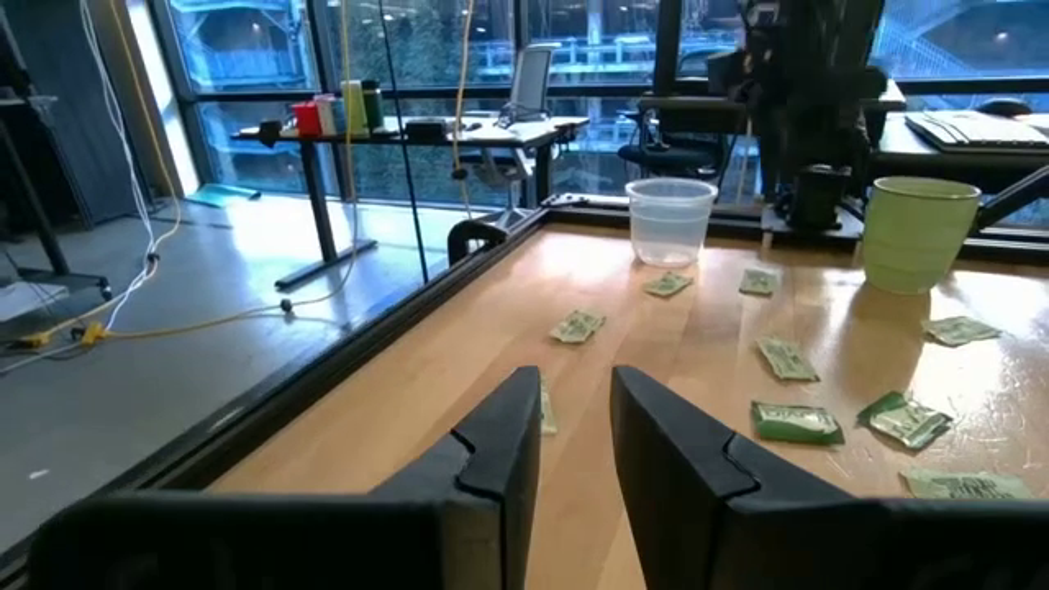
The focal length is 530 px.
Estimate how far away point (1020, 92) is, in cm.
245.8
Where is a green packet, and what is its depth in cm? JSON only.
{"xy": [784, 423], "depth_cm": 35.6}
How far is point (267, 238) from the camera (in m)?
3.76
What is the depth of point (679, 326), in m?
0.49
